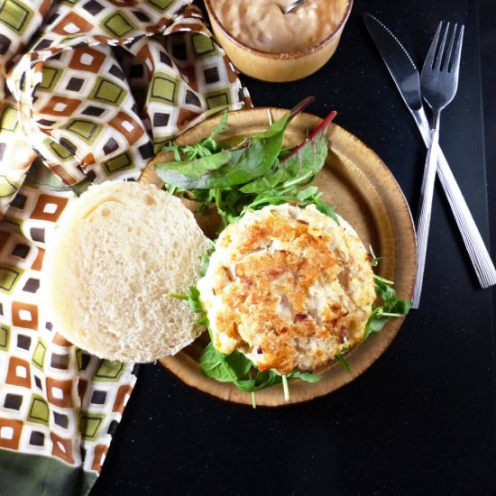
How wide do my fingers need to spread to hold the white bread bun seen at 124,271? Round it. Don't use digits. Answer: eleven centimetres
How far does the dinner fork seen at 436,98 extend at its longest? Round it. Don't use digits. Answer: twenty centimetres
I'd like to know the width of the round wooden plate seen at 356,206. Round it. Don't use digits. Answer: twenty centimetres
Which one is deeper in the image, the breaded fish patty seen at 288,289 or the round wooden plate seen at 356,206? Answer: the round wooden plate
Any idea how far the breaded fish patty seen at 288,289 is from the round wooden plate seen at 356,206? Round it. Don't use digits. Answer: twelve centimetres
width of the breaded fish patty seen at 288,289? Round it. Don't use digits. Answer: ten centimetres
